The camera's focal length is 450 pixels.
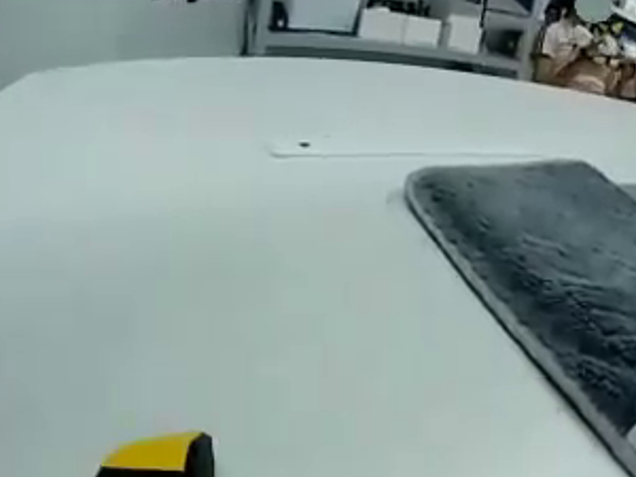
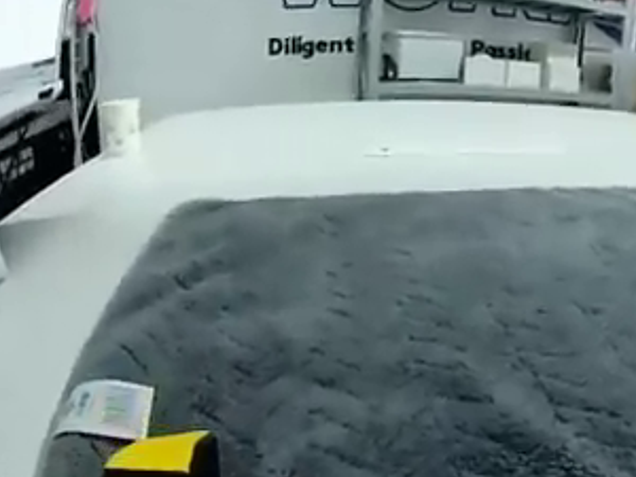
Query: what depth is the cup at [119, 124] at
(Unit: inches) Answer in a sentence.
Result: The distance from the camera to the cup at [119, 124] is 26.0in.
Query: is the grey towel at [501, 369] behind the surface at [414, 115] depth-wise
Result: No.
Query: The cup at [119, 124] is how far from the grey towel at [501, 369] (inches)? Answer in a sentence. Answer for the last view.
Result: The direct distance between the grey towel at [501, 369] and the cup at [119, 124] works out to 26.7in.
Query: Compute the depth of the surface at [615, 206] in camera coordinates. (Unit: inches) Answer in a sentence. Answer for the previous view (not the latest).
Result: The depth of the surface at [615, 206] is 11.1in.
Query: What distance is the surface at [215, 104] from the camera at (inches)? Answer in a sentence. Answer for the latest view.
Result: Relative to the camera, the surface at [215, 104] sits at a depth of 107.0in.
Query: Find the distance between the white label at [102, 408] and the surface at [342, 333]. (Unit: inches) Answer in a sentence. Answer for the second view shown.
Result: The vector from the white label at [102, 408] to the surface at [342, 333] has a length of 4.6in.
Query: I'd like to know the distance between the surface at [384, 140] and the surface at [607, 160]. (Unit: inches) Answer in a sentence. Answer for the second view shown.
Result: Going straight from the surface at [384, 140] to the surface at [607, 160] covers 12.5in.
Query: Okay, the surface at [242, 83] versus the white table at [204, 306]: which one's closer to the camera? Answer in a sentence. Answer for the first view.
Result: The nearer to the camera, of the surface at [242, 83] and the white table at [204, 306], is the white table at [204, 306].
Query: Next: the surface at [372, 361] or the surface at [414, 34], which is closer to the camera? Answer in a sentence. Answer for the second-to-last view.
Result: In the comparison between the surface at [372, 361] and the surface at [414, 34], the closer to the camera is the surface at [372, 361].
